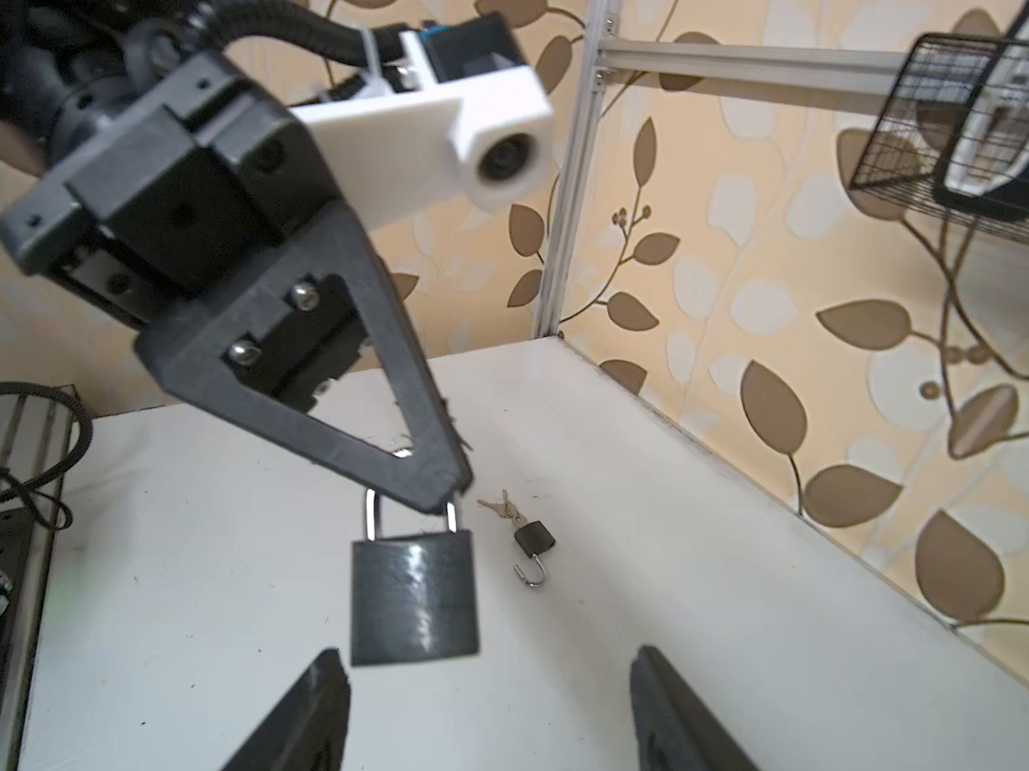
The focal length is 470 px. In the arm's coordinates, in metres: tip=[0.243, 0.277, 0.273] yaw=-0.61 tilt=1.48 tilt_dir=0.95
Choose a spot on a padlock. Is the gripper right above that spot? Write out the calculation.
Padlock: pixel (413, 600)
Where the gripper would land: below the image
Gap right in the image ≈ -0.017 m
Gap up in the image ≈ 0.019 m
Image right, in the arm's axes = (cos(yaw), sin(yaw)) = (cos(-0.61), sin(-0.61)) = (0.820, -0.573)
Image up, in the arm's axes = (-sin(yaw), cos(yaw)) = (0.573, 0.820)
Move = gap right × image right + gap up × image up = -0.017 × (0.820, -0.573) + 0.019 × (0.573, 0.820) = (-0.003, 0.025) m
New position = tip + move = (0.243, 0.277) + (-0.003, 0.025) = (0.240, 0.302) m
Distance to move = √((-0.003)² + 0.025²) = 0.025 m
Lined up (within 0.02 m)? 0.025 ≥ 0.02, so no
